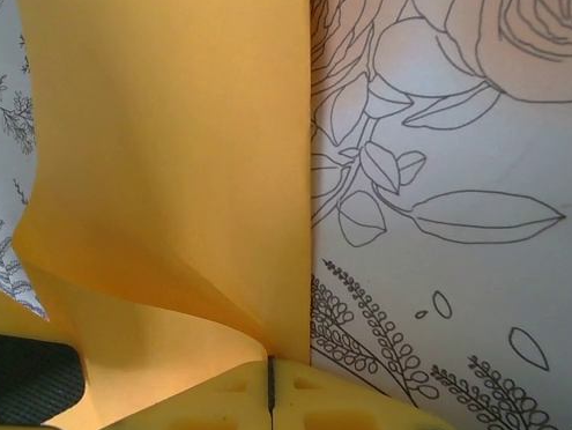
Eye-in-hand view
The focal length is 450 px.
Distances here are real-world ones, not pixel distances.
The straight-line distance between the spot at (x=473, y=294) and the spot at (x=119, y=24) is 9cm.
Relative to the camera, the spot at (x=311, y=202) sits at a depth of 8cm.
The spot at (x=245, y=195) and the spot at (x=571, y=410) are 6cm apart.
